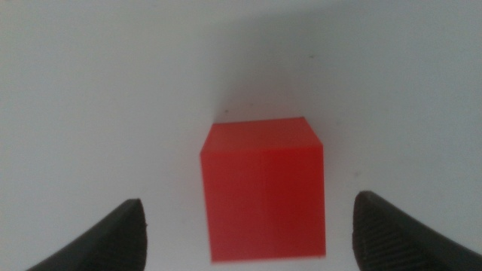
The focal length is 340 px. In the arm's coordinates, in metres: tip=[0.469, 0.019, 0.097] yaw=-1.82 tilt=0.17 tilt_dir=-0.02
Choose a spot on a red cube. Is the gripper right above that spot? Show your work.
Red cube: pixel (262, 190)
Going straight down, the gripper lands at: (255, 195)
Offset right in the picture: about 0.004 m
Offset up in the picture: about 0.002 m
Picture right, in the arm's axes = (cos(yaw), sin(yaw)) = (cos(-1.82), sin(-1.82)) = (-0.247, -0.969)
Picture up, in the arm's axes = (-sin(yaw), cos(yaw)) = (0.969, -0.247)
Move = offset right * picture right + offset up * picture up = 0.004 * (-0.247, -0.969) + 0.002 * (0.969, -0.247) = (0.001, -0.004) m
New position = tip + move = (0.469, 0.019) + (0.001, -0.004) = (0.470, 0.015) m
Length of the move = sqrt(0.001^2 + (-0.004)^2) = 0.004 m
Lined up (within 0.02 m)? 0.004 < 0.02, so yes
